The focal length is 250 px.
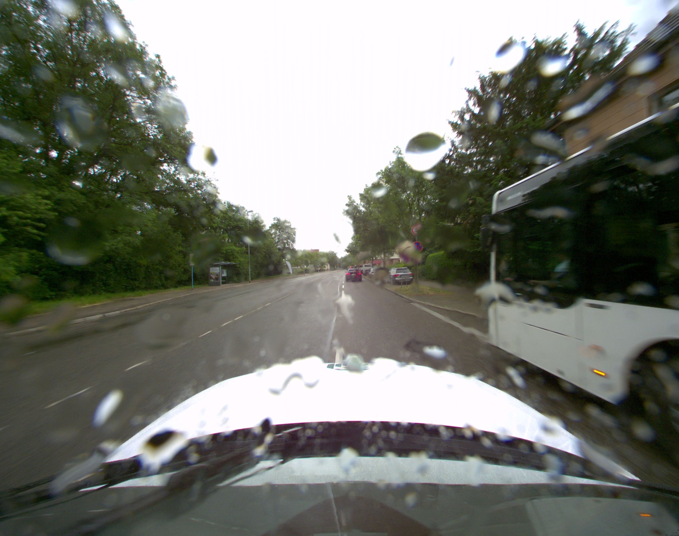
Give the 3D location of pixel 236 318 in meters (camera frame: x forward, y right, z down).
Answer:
(7.94, -3.35, 1.61)

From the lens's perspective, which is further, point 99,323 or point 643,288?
point 99,323

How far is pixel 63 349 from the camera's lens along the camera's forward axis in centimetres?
547

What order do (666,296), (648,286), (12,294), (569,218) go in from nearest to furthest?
1. (666,296)
2. (648,286)
3. (569,218)
4. (12,294)

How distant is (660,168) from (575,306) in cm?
157

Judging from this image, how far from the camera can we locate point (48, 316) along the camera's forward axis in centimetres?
1057

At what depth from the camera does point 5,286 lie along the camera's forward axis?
973cm

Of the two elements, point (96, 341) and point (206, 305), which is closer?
point (96, 341)

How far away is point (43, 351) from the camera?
550 cm

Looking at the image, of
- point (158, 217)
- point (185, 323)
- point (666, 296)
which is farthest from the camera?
point (158, 217)

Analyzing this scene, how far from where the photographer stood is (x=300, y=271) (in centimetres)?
7758

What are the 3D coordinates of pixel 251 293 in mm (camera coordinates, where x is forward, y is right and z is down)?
(17493, -6391, 1819)

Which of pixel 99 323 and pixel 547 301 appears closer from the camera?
pixel 547 301

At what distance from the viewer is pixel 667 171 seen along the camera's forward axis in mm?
2524

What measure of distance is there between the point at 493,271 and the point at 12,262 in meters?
16.7

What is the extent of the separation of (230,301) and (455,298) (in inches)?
441

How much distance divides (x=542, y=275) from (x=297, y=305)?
908 cm

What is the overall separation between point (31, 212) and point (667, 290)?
844 inches

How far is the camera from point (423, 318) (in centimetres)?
758

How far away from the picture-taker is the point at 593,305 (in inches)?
95.7

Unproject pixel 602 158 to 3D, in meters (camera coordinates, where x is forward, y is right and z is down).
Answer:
(2.43, 2.47, -1.02)

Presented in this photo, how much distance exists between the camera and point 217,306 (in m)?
11.4

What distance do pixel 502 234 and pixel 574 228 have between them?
122cm
